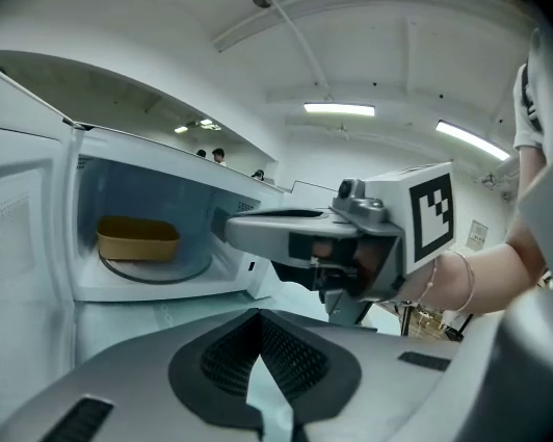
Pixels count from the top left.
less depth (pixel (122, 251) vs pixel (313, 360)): pixel (313, 360)
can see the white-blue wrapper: False
